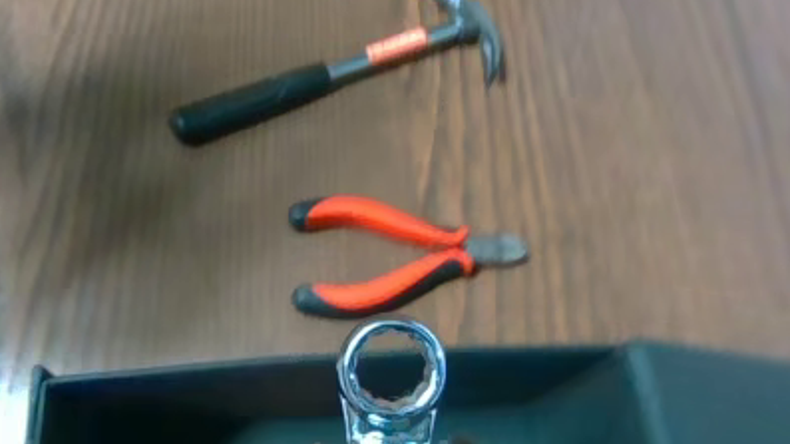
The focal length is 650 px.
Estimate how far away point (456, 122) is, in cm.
33.3
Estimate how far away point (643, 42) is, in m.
0.375
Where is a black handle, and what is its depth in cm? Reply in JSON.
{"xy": [229, 112], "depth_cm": 30.4}
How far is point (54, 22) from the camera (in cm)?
32.5
